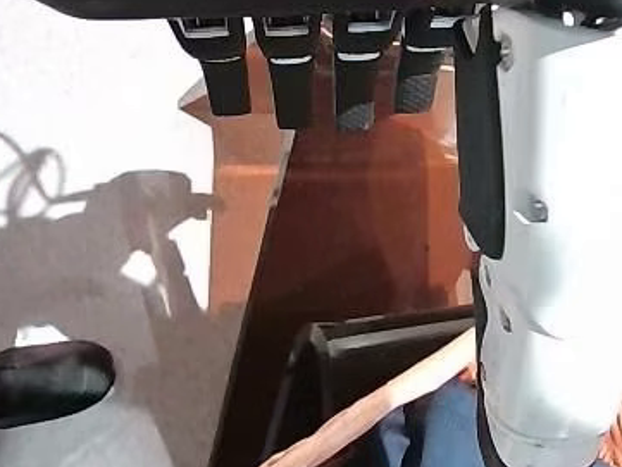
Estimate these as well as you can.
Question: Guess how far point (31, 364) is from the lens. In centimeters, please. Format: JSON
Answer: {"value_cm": 46.0}

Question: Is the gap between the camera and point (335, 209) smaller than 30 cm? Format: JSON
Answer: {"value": false}

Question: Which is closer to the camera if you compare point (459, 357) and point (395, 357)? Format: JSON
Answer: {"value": "point (459, 357)"}

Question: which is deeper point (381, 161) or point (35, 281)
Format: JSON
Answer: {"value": "point (381, 161)"}

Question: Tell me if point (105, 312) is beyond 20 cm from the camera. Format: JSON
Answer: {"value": true}

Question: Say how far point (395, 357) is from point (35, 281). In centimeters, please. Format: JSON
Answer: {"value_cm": 35.3}

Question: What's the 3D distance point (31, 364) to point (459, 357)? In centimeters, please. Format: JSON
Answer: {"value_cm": 37.2}

